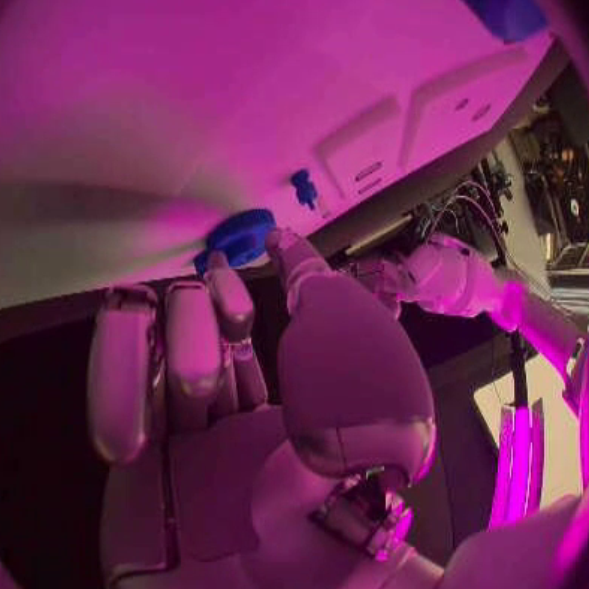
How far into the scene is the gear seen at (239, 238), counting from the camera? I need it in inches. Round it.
approximately 5 in
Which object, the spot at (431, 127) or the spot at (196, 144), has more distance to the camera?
the spot at (431, 127)
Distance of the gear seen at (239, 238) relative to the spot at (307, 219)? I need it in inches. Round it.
approximately 4 in
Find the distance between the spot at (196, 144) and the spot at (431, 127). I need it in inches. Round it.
approximately 6 in
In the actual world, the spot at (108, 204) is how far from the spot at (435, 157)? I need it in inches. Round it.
approximately 12 in
